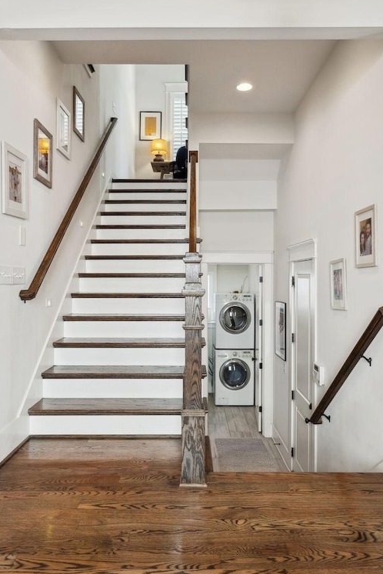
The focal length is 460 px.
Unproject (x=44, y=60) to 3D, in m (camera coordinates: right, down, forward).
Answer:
(-1.03, -1.59, 3.21)

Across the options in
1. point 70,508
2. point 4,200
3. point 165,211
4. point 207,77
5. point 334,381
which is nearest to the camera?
point 70,508

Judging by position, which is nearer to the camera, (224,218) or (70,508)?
(70,508)

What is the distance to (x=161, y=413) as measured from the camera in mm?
2886

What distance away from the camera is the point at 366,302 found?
2.76 m

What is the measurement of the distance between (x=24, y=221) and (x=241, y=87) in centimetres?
227

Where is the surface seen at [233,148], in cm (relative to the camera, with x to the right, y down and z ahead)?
(45, -148, 491)

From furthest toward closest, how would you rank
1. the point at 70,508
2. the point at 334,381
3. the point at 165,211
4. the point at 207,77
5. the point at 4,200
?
the point at 165,211
the point at 207,77
the point at 334,381
the point at 4,200
the point at 70,508

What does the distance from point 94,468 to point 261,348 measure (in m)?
4.09

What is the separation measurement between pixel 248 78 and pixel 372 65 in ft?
4.40

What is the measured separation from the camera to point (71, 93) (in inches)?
160

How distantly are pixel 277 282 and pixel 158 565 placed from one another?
4.36 metres

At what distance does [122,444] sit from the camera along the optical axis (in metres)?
2.81

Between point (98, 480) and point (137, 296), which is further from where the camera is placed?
point (137, 296)

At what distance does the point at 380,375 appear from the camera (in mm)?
2579

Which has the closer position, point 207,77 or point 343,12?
point 343,12

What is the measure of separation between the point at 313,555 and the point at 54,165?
120 inches

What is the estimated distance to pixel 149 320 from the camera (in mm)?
3687

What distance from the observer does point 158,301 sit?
13.0 ft

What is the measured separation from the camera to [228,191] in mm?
5672

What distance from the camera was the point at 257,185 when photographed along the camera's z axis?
566cm

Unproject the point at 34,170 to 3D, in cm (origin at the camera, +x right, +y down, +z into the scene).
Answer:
(-102, -76, 301)

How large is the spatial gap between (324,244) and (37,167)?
2187mm
